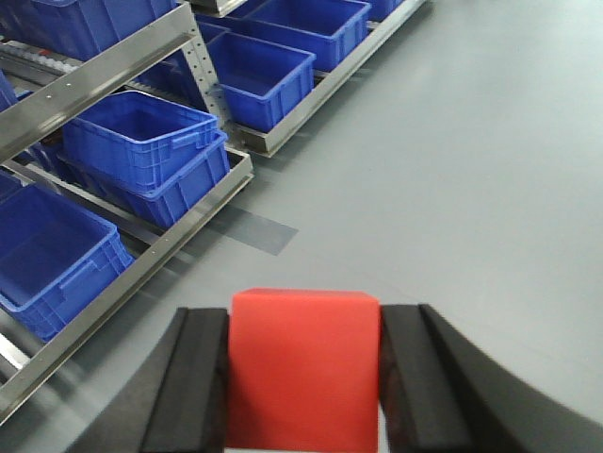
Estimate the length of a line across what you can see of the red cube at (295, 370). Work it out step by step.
Real span ~ 3.4 cm
Opposite edges: (229, 368), (378, 373)
Apparent span = sqrt((378 - 229)**2 + (373 - 368)**2) = 149 px
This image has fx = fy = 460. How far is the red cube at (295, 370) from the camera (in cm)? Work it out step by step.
Distance = focal length * real span / apparent span = 460 * 3.4 / 149 = 10.5 cm
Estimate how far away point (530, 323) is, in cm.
119.3
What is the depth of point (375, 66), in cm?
237.2
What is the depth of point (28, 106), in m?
1.082
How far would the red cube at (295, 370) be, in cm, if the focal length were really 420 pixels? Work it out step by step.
Distance = focal length * real span / apparent span = 420 * 3.4 / 149 = 9.6 cm
